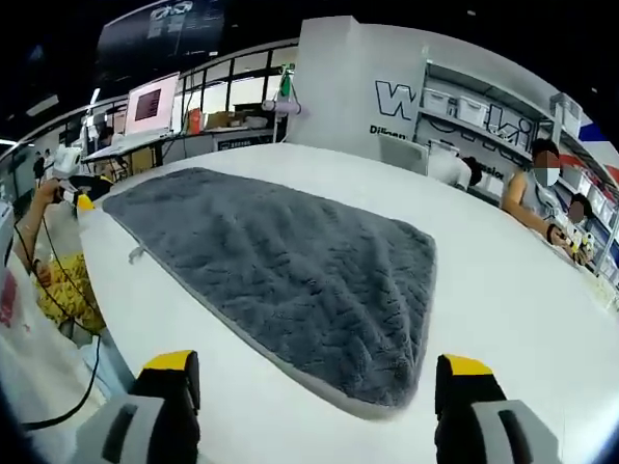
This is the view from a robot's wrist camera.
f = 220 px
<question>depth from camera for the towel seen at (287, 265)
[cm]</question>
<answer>24.4 centimetres</answer>
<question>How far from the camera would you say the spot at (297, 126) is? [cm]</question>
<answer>277.0 centimetres</answer>
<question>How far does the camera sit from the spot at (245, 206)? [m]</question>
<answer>0.372 metres</answer>
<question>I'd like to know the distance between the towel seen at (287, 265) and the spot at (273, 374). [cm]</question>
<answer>12.6 centimetres</answer>
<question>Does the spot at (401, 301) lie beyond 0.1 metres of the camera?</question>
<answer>Yes</answer>
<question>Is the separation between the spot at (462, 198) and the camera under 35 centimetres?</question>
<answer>No</answer>
